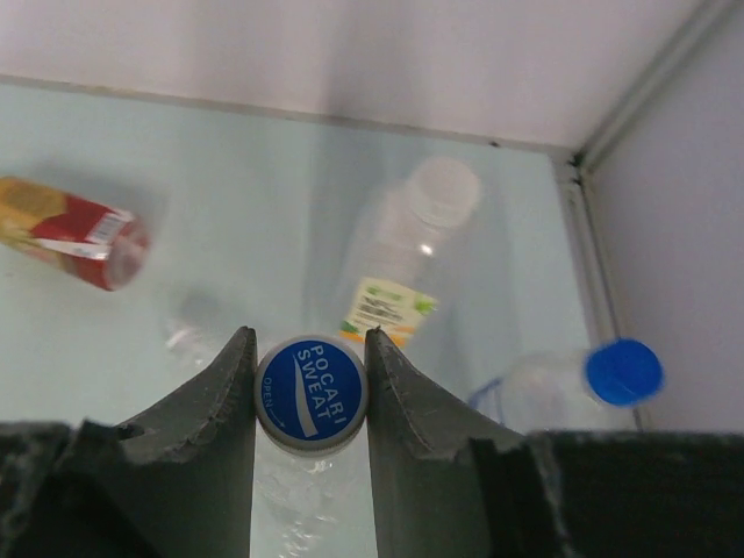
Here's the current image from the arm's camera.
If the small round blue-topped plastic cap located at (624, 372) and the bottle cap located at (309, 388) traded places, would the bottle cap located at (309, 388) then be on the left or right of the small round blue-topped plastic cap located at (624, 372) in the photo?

Right

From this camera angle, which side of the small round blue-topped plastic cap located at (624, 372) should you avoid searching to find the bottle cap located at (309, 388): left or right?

Right

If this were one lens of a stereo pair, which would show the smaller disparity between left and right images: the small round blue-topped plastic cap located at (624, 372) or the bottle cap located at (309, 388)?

The small round blue-topped plastic cap

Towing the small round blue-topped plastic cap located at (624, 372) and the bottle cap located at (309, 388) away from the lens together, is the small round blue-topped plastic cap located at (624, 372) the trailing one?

No

